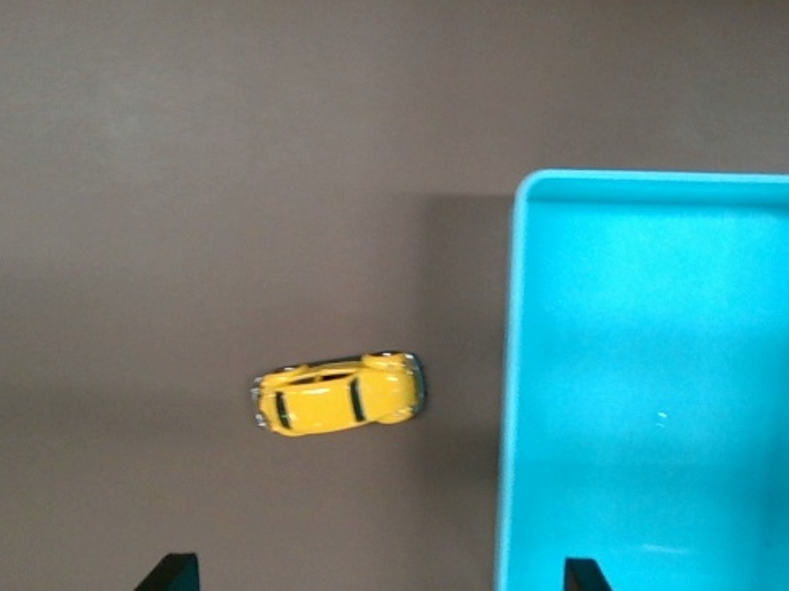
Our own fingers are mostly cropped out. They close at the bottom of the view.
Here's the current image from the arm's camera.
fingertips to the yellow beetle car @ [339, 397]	0.24 meters.
